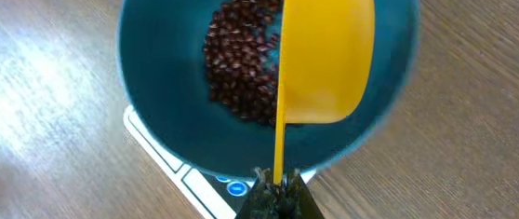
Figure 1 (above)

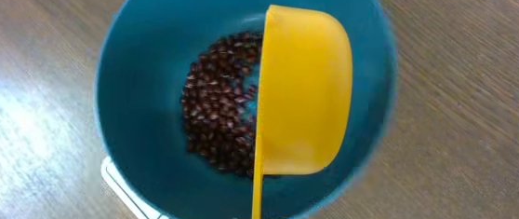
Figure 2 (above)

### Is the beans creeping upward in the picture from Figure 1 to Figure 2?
no

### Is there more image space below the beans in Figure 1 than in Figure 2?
yes

